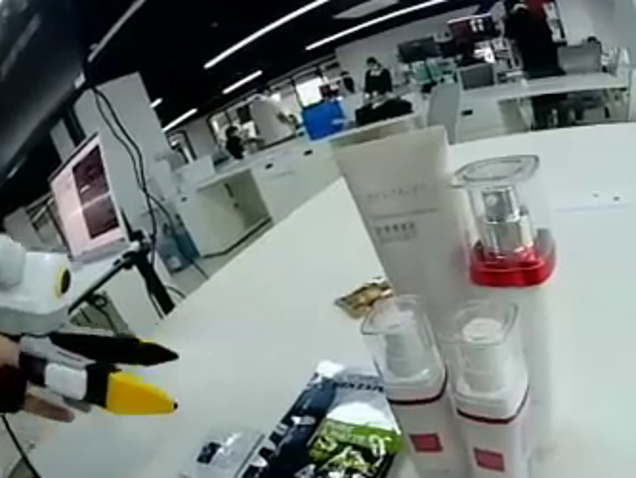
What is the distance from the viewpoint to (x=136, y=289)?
91.22 inches

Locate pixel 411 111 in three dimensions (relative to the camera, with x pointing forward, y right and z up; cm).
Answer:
(260.2, 60.5, 88.0)

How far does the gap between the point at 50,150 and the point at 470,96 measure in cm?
461.5

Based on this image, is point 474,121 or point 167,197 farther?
point 167,197

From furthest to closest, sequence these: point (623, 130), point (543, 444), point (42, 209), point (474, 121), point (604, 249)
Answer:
point (42, 209), point (474, 121), point (623, 130), point (604, 249), point (543, 444)

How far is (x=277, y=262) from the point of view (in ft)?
2.310

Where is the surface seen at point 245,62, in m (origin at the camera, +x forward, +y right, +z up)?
(5.440, -1.068, 2.604)

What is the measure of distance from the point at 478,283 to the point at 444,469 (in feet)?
0.336

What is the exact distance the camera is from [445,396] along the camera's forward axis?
0.167 meters

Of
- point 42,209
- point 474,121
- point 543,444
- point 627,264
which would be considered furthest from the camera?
point 42,209

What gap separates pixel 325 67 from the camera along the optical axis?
18.131 feet

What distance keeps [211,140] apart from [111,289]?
390.4cm

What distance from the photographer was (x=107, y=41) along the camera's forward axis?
11.495ft

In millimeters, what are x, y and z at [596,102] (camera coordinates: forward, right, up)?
(2457, 2061, 1183)

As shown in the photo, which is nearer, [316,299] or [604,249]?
[604,249]

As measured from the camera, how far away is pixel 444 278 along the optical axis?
0.639 feet

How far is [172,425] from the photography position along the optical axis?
0.369m

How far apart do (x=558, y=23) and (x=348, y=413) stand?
5514 millimetres

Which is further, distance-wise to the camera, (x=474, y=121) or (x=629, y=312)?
(x=474, y=121)

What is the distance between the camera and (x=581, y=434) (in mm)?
185

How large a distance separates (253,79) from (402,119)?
3689mm

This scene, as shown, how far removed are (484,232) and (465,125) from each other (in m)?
2.235

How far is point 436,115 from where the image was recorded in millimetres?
2181
